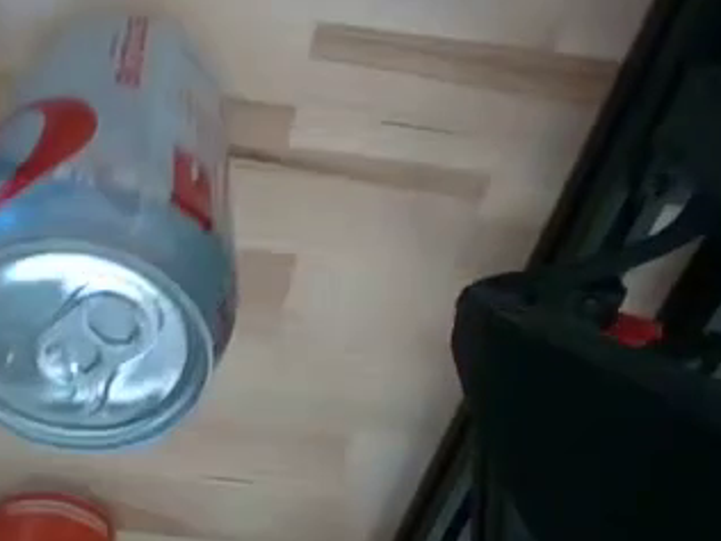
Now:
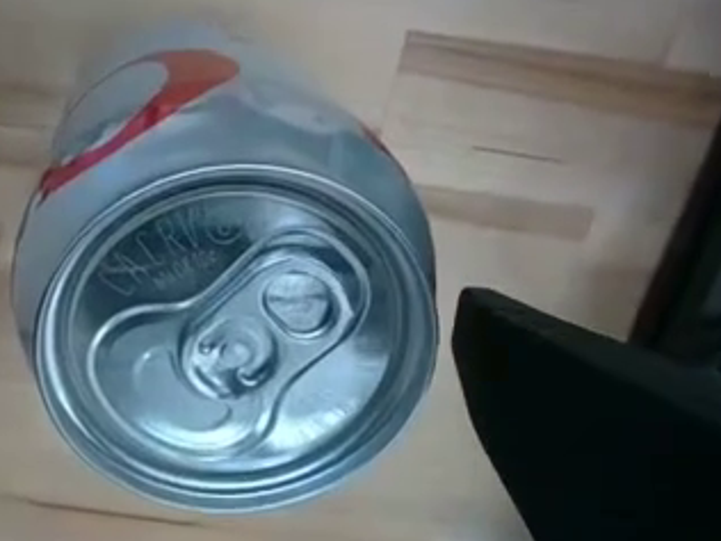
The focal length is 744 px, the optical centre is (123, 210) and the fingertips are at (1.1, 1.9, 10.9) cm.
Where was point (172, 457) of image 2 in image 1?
[41, 415]
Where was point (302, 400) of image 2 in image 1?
[125, 384]
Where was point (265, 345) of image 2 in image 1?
[92, 351]
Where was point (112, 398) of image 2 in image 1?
out of view
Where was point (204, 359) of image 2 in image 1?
[50, 359]
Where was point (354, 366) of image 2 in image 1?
[159, 365]
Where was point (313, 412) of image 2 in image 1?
[134, 392]
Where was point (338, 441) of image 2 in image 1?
[155, 410]
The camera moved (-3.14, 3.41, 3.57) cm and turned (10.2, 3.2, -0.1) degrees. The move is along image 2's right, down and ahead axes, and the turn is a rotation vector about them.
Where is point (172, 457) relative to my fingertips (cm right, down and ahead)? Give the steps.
Same point in image 1: (41, 415)
Lens distortion: small
Corrected for the turn = (41, 415) rotated by (-10.2, -3.2, 0.1) degrees = (-9, 569)
Disparity in x = -9 - 172 = -181 px
Pixels from centre = -9 - 123 = -132 px
Depth = (focal length * move right - pixels from centre * move ahead) / disparity = (744 * (-3.14) - (-132) * 3.57) / (-181) = (-2336.16 - (-471.24)) / (-181) = -1864.92 / (-181) = 10.3 cm
Right of the camera = (x - centre x) * depth / focal length = (172 - 123) * 10.3 / 744 = 0.7 cm
Down from the camera = (y - centre y) * depth / focal length = (457 - 210) * 10.3 / 744 = 3.4 cm
Offset = (right, down, depth) - fingertips = (0.7, 3.4, 10.3) - (1.1, 1.9, 10.9) = (-0.4, 1.5, -0.6) cm
Between the fingers? maybe
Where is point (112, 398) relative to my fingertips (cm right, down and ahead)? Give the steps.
Same point in image 1: out of view, so can't triangulate
Estimated depth ~ 11.2 cm
Right of the camera = (x - centre x) * depth / focal length = (112 - 123) * 11.2 / 744 = -0.2 cm
Down from the camera = (y - centre y) * depth / focal length = (398 - 210) * 11.2 / 744 = 2.8 cm
Offset = (right, down, depth) - fingertips = (-0.2, 2.8, 11.2) - (1.1, 1.9, 10.9) = (-1.3, 0.9, 0.3) cm
Between the fingers? maybe
